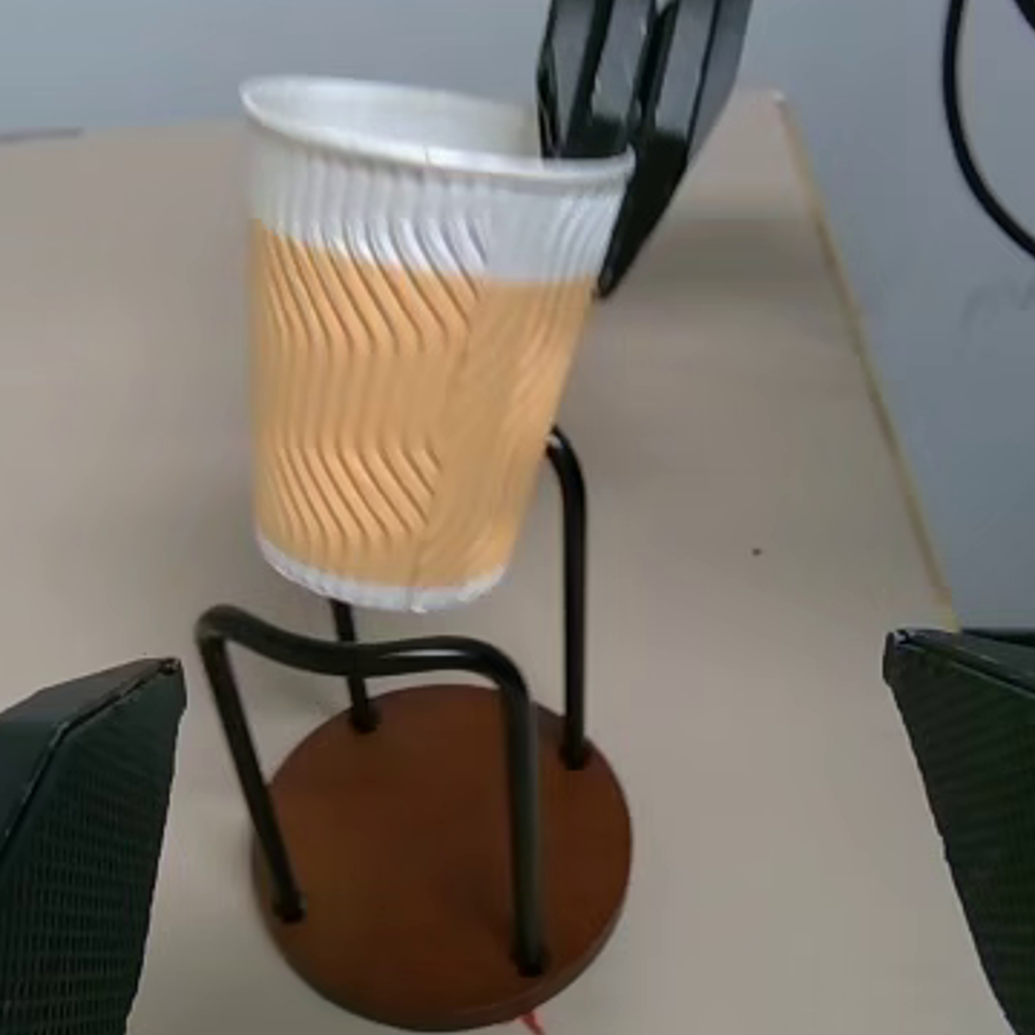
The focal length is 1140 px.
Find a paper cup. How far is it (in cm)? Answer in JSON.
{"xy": [429, 254], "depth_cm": 19.3}
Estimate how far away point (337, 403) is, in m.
0.213
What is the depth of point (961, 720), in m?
0.091
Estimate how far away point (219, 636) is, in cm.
21.9
